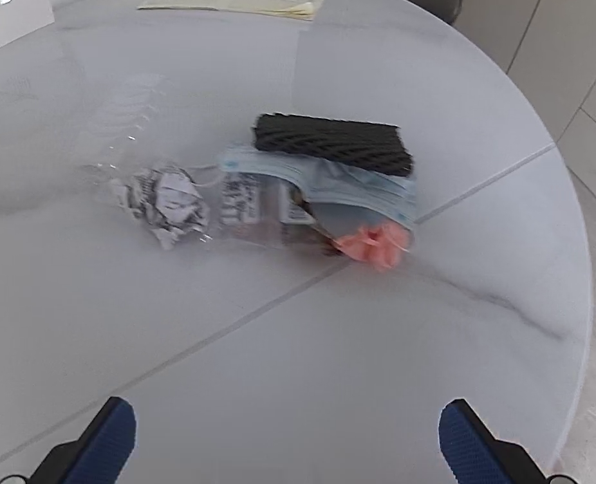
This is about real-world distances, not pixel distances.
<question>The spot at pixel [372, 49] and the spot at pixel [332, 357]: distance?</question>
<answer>My estimate is 44.6 centimetres.</answer>
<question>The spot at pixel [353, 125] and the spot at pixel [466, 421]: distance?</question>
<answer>My estimate is 30.2 centimetres.</answer>
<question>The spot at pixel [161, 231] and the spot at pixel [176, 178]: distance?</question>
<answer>My estimate is 4.5 centimetres.</answer>
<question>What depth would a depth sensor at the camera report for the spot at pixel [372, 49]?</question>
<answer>About 51.3 centimetres from the camera.</answer>
